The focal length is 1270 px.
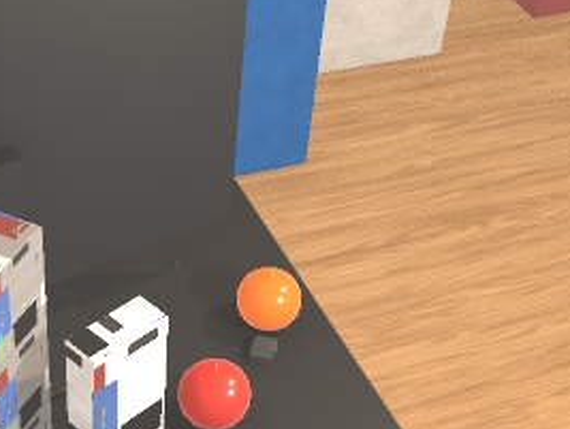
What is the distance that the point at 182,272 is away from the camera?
1.524 metres

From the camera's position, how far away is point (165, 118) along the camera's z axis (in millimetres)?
1326

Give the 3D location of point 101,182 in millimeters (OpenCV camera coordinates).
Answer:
(-190, -33, 1322)

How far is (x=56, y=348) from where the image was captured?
4.558 ft

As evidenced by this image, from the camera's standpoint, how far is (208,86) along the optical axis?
1338 millimetres

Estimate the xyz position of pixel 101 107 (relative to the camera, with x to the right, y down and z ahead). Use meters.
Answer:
(-0.181, -0.104, 1.266)

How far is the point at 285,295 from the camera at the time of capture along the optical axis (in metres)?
1.419

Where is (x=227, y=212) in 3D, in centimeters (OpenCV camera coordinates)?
(-6.6, -0.2, 146.9)

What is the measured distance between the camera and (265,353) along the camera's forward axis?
4.626 feet

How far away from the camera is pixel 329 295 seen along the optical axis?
2744mm

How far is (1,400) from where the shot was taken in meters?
1.157

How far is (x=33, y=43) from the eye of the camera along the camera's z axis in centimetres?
117.3
